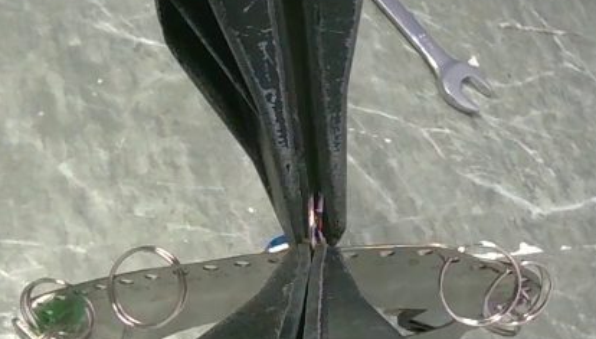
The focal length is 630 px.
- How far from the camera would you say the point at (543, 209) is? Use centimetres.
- 49.5 cm
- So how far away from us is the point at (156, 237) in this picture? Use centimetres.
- 38.7 cm
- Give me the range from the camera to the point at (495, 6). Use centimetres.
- 60.0 cm
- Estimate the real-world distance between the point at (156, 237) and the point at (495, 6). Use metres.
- 0.404 m
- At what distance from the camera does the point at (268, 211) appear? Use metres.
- 0.418 m
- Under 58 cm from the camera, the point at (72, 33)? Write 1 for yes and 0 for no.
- 1
